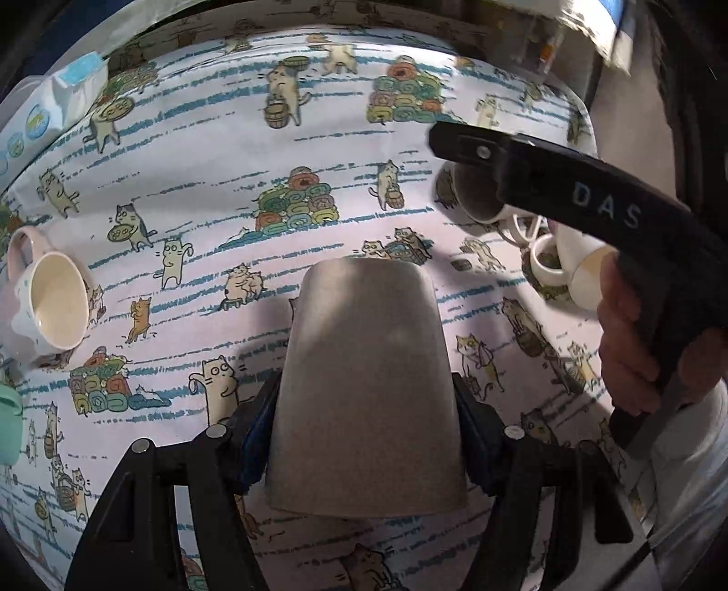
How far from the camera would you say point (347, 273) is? 0.110 meters.
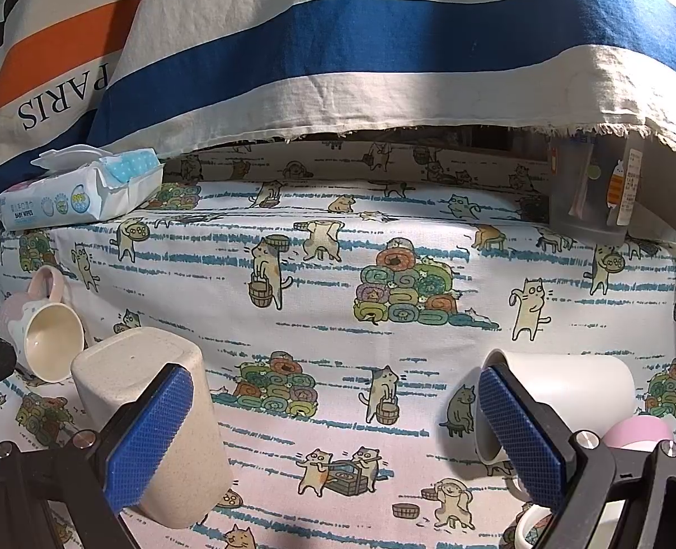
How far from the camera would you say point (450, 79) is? 0.228 meters.
